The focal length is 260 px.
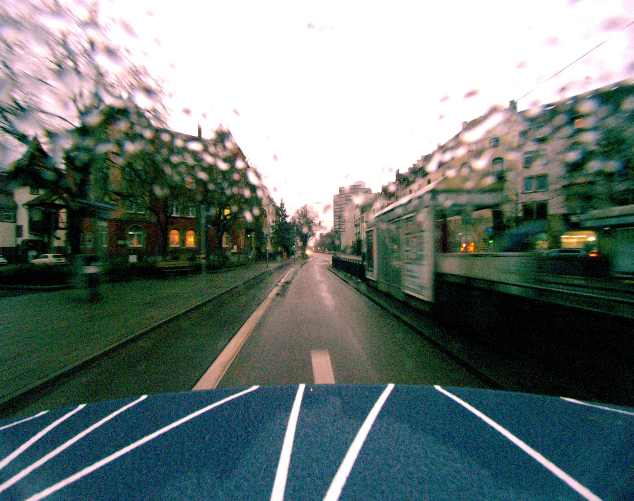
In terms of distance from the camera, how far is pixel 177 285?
11657 mm

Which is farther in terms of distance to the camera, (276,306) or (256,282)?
(256,282)

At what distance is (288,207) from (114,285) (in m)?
47.5

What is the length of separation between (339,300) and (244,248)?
34465mm

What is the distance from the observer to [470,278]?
4.21m

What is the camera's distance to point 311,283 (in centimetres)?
1311

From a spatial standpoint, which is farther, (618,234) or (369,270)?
(618,234)

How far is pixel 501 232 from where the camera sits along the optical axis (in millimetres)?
37463

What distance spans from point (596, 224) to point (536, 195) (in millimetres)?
31060

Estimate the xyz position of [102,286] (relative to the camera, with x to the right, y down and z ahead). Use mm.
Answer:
(-6525, 1093, 7615)

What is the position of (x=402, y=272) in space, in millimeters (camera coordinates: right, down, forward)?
(2155, 579, 6891)

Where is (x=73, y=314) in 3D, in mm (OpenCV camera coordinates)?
(-6119, 1601, 6239)

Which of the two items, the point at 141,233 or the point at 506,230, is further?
the point at 506,230

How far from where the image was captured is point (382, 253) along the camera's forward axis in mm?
8613

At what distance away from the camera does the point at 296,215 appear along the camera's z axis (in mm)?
70543

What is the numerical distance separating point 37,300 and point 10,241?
159 feet

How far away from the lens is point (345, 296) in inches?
371

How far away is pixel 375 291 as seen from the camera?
9.65 metres

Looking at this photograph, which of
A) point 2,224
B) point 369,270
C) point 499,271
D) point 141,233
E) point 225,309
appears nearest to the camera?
point 499,271

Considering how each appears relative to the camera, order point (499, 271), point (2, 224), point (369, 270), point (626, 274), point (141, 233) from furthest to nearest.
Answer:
1. point (2, 224)
2. point (141, 233)
3. point (626, 274)
4. point (369, 270)
5. point (499, 271)

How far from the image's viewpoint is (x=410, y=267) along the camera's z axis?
238 inches

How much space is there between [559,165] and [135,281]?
4560cm

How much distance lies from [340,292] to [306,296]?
1.67 m
